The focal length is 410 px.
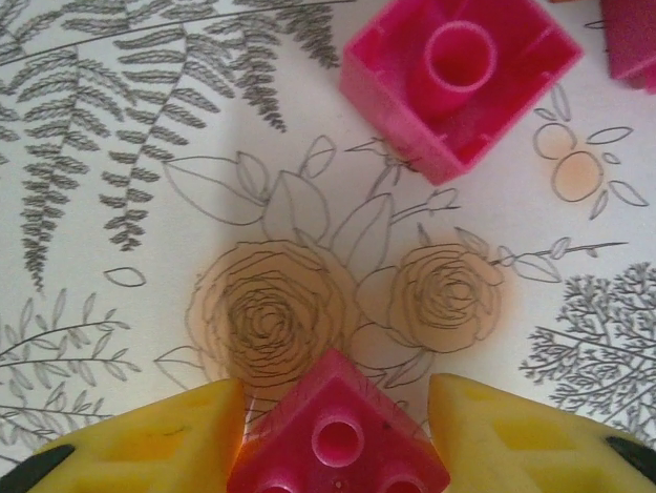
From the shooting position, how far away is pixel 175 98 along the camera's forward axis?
95 mm

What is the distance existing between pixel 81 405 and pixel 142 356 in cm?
1.8

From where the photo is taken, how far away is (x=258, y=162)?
96 mm

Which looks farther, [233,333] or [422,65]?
[233,333]

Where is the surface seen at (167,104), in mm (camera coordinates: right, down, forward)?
(-37, -33, 95)

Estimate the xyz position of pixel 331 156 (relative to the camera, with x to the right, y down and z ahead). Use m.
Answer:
(0.001, -0.021, 0.096)

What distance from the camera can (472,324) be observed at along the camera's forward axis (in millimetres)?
97

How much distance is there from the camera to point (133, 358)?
0.10 metres

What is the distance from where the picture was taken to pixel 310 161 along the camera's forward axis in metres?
0.10

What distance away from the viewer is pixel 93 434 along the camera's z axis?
67mm

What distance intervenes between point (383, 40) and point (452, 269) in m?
0.05

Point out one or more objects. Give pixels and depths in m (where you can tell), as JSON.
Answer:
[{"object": "upturned pink brick", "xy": [452, 79]}, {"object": "gripped pink brick", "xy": [337, 447], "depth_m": 0.077}]

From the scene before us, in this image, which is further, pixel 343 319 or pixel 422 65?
pixel 343 319

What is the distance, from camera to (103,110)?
0.10 meters

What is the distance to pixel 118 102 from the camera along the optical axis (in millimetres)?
95

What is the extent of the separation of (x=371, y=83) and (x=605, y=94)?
0.06 metres

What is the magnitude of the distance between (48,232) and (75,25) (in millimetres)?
48
